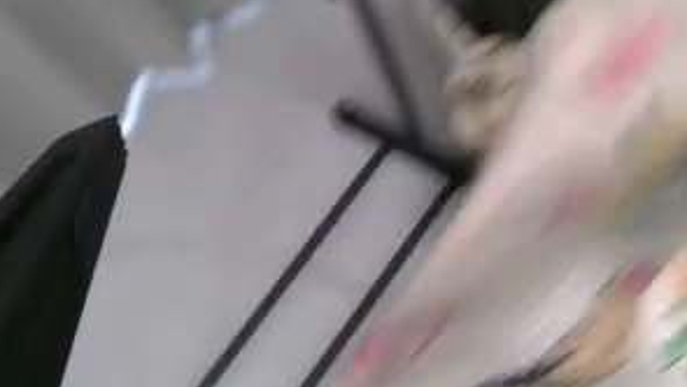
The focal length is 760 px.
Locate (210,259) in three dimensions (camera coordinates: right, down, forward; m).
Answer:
(-0.224, 0.112, 1.288)

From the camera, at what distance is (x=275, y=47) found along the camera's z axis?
4.800ft

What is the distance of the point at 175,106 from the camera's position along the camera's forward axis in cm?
146.3

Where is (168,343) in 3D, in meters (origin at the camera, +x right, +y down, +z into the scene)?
(-0.283, 0.244, 1.239)

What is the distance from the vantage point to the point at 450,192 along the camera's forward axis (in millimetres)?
1227

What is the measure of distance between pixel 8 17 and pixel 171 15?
12.93 inches

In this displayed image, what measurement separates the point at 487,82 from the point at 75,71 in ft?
2.887

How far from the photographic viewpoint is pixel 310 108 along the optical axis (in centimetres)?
137.4

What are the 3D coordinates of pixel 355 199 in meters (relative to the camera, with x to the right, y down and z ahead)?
(0.021, 0.009, 1.265)

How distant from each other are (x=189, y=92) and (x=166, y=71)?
70mm

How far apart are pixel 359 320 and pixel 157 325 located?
1.141 ft

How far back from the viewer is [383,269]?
1197 millimetres

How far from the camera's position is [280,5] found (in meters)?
1.510

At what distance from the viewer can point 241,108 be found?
4.649 feet

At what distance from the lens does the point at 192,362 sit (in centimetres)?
121.1

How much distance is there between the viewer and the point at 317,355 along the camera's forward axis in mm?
1158

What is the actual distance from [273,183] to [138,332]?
33.6 centimetres
